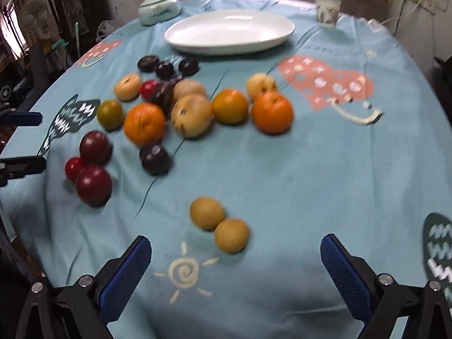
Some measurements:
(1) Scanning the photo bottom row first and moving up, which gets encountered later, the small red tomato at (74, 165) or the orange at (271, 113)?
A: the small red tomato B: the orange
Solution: B
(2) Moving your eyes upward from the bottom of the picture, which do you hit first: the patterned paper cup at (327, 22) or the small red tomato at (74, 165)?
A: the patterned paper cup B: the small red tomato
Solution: B
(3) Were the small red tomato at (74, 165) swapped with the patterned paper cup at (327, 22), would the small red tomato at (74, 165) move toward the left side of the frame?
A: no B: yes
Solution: A
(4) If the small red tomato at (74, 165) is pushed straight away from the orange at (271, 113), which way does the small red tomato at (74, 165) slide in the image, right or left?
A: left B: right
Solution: A
